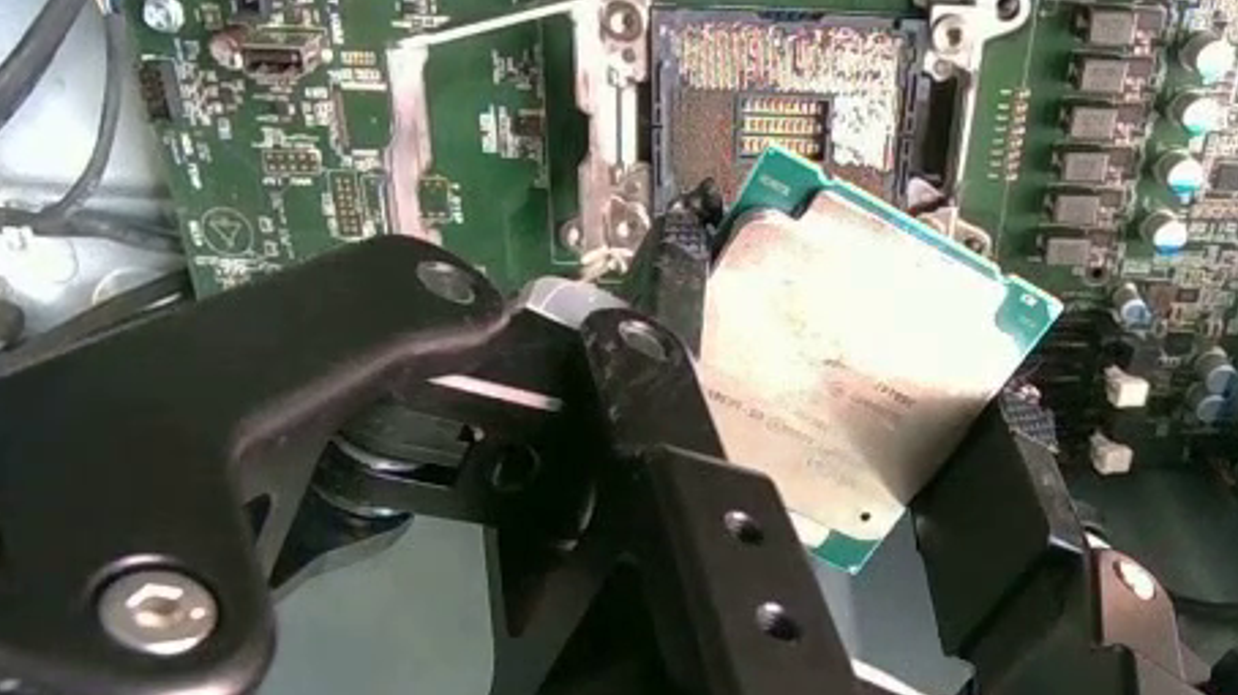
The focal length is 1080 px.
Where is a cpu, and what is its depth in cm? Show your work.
Location: (860, 382)
Edges: (708, 281), (959, 441)
Span in pixels = √((959 − 708)² + (441 − 281)²) = 298 px
Real span ≈ 4.0 cm
Distance = focal length × real span / span in pixels = 1080 × 4.0 / 298 = 14.5 cm
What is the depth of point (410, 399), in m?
0.105
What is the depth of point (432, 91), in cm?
24.1
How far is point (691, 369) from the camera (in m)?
0.118
